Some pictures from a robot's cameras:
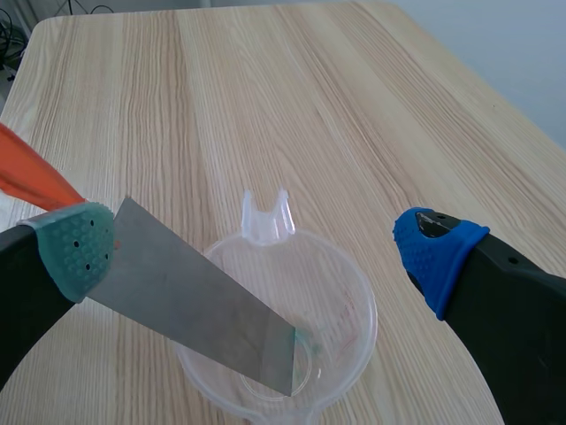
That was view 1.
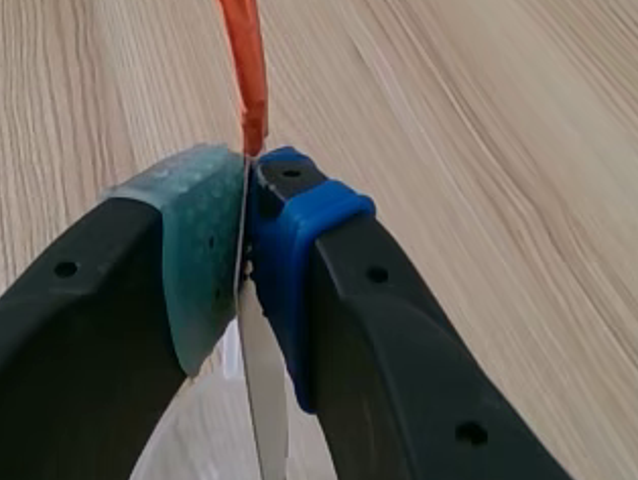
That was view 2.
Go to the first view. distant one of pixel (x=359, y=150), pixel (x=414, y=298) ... pixel (x=359, y=150)
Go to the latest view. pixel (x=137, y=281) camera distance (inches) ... 3.8
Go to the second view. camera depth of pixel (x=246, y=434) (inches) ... 13.2
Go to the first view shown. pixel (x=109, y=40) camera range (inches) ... 18.9
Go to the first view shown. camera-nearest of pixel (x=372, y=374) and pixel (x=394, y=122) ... pixel (x=372, y=374)
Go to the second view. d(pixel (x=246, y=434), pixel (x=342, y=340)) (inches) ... 10.2
